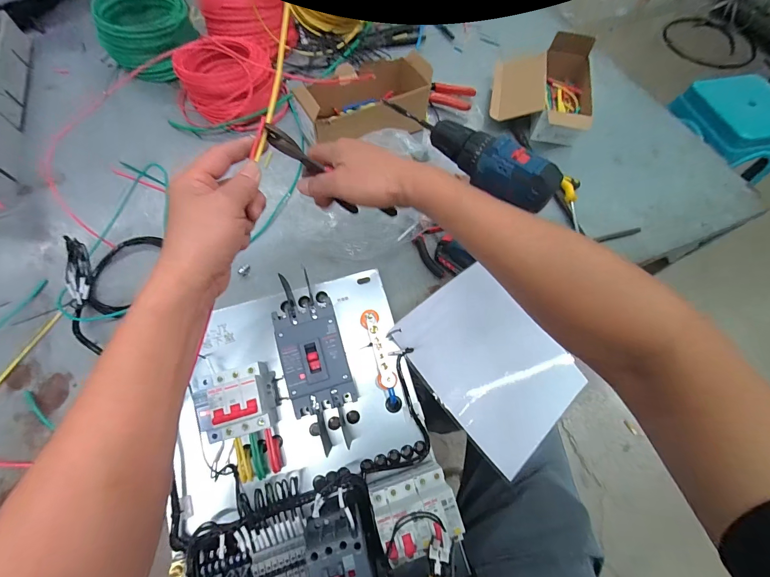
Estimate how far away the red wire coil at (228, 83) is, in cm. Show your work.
Edges: (172, 68), (273, 68)
Actual size ≈ 20.4 cm
Size in pixels = 273 − 172 = 101 px
Focal length ≈ 340 px
Distance from the camera = focal length × actual size ÷ size in pixels = 340 × 20.4 ÷ 101 = 68.7 cm
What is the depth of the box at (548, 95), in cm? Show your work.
Edges: (557, 32), (557, 145)
Actual size ≈ 22.7 cm
Size in pixels = 145 − 32 = 113 px
Distance from the camera = focal length × actual size ÷ size in pixels = 340 × 22.7 ÷ 113 = 68.3 cm
